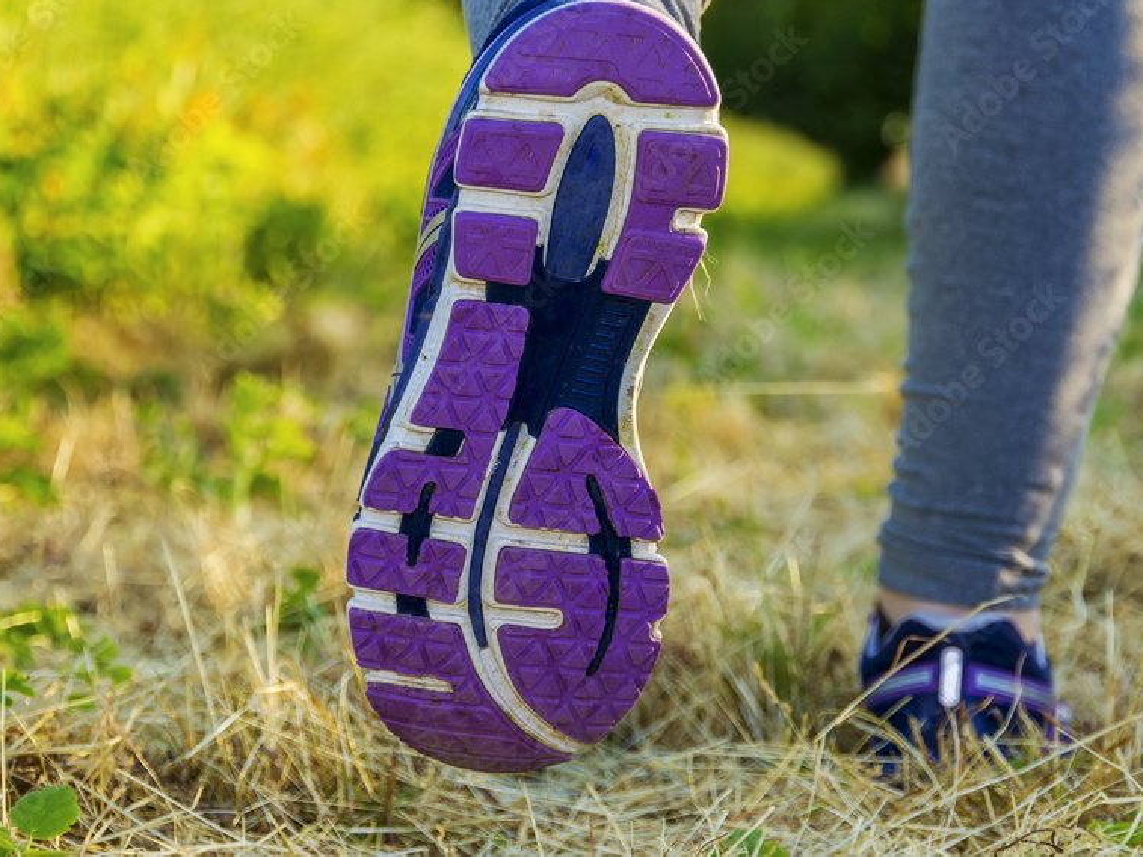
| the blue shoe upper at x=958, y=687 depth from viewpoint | 0.78 m. |
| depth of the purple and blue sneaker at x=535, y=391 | 0.67 m. |
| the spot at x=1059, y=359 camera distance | 0.77 m. |
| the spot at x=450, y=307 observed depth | 0.67 m. |
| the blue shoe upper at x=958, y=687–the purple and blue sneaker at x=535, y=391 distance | 0.24 m. |
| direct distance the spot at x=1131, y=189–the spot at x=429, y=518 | 0.31 m. |
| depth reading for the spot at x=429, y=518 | 0.67 m. |
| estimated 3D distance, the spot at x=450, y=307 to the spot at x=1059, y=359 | 0.25 m. |
